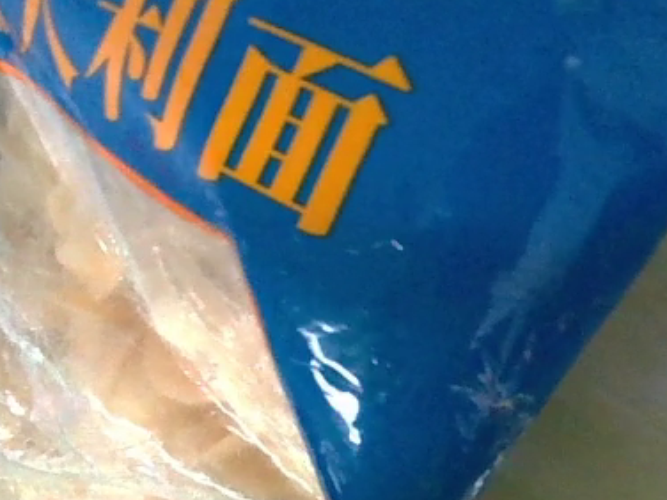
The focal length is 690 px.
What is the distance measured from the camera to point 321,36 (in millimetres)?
68

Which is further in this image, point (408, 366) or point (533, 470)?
point (533, 470)

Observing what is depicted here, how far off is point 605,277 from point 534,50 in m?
0.022

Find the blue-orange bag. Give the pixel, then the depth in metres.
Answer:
[375, 149], 0.065 metres

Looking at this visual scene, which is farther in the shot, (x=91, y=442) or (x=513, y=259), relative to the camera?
(x=91, y=442)

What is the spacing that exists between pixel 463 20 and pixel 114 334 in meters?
0.078

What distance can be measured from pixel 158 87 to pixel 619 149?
47 mm

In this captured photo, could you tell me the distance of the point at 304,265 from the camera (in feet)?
0.221

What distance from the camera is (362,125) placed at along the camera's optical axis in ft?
0.216

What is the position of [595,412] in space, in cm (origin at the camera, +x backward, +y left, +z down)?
(-10.2, -4.0, 2.5)

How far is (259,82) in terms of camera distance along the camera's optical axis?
70mm

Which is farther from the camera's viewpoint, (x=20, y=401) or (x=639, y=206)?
(x=20, y=401)

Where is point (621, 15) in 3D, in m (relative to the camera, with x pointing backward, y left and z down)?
(-0.062, -0.026, -0.021)

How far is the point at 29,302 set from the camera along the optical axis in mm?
120

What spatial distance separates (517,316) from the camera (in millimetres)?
64

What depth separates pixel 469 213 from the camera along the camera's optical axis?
0.063 m

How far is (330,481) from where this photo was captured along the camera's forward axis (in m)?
0.067
